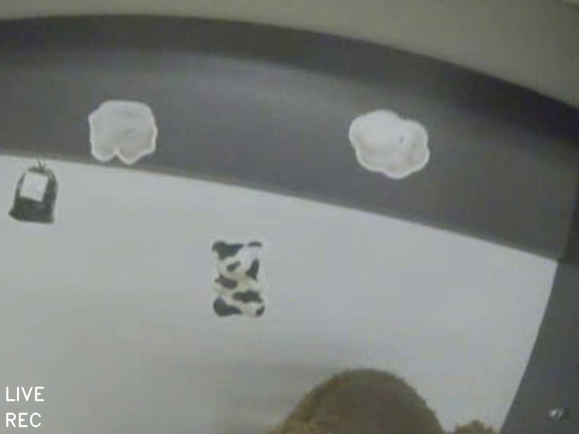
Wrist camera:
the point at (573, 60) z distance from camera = 279 millimeters
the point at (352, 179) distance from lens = 274 millimeters
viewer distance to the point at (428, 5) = 280 millimeters
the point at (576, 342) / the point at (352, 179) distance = 171 millimeters
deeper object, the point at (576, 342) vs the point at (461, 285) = the point at (461, 285)
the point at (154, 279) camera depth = 270 millimeters
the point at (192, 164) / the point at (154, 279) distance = 80 millimeters
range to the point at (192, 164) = 273 millimeters
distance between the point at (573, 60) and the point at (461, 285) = 205 millimeters
